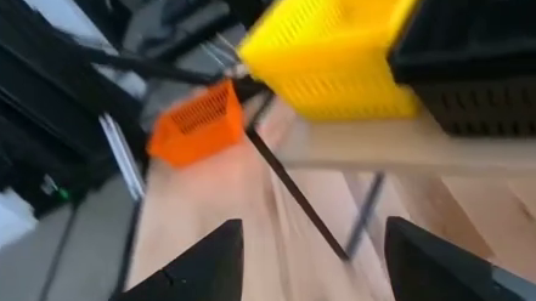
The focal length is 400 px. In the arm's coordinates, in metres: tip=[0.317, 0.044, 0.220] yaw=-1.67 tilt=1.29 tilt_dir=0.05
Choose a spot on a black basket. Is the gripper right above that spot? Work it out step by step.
Black basket: pixel (525, 56)
Going straight down, the gripper lands: below the picture
Gap right in the picture ~ 0.084 m
Gap up in the picture ~ 0.072 m
Picture right, in the arm's axes = (cos(yaw), sin(yaw)) = (cos(-1.67), sin(-1.67)) = (-0.099, -0.995)
Picture up, in the arm's axes = (-sin(yaw), cos(yaw)) = (0.995, -0.099)
Move = gap right * picture right + gap up * picture up = 0.084 * (-0.099, -0.995) + 0.072 * (0.995, -0.099) = (0.063, -0.091) m
New position = tip + move = (0.317, 0.044) + (0.063, -0.091) = (0.380, -0.047) m
Length of the move = sqrt(0.063**2 + (-0.091)**2) = 0.111 m
Lined up (within 0.02 m)? 0.111 >= 0.02, so no
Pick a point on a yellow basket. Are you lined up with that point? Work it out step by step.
Yellow basket: pixel (315, 46)
Going straight down, the gripper lands: below the picture
Gap right in the picture ~ 0.005 m
Gap up in the picture ~ 0.151 m
Picture right, in the arm's axes = (cos(yaw), sin(yaw)) = (cos(-1.67), sin(-1.67)) = (-0.099, -0.995)
Picture up, in the arm's axes = (-sin(yaw), cos(yaw)) = (0.995, -0.099)
Move = gap right * picture right + gap up * picture up = 0.005 * (-0.099, -0.995) + 0.151 * (0.995, -0.099) = (0.150, -0.020) m
New position = tip + move = (0.317, 0.044) + (0.150, -0.020) = (0.467, 0.024) m
Length of the move = sqrt(0.150**2 + (-0.020)**2) = 0.151 m
Lined up (within 0.02 m)? 0.151 >= 0.02, so no
